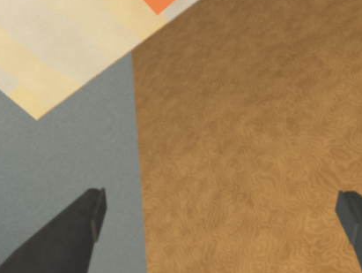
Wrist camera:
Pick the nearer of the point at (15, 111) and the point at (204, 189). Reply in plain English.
Depth-wise, of the point at (15, 111) and the point at (204, 189), the nearer is the point at (204, 189).
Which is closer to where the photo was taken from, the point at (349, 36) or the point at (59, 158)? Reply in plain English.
Weighing the point at (349, 36) against the point at (59, 158) for camera distance, the nearer is the point at (349, 36).
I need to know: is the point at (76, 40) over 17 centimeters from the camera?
yes
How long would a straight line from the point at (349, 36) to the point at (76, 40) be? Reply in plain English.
The direct distance between the point at (349, 36) and the point at (76, 40) works out to 34.4 centimeters.
